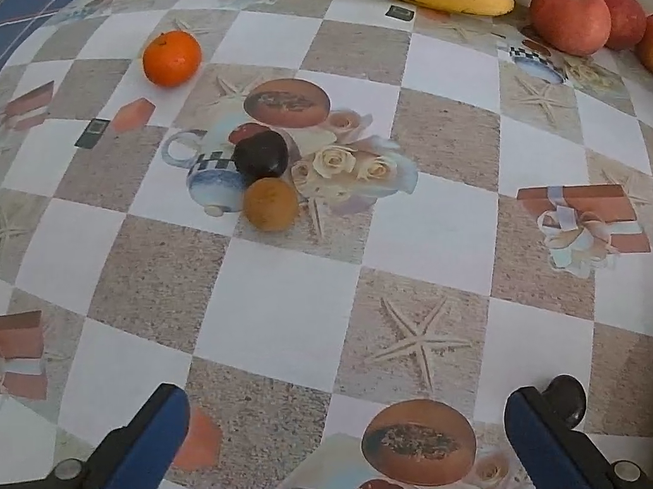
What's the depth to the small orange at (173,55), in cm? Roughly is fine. ~20 centimetres
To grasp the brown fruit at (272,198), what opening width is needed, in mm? ~25 millimetres
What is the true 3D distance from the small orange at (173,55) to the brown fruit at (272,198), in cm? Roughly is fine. ~13 centimetres
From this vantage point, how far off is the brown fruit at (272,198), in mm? ~172 millimetres
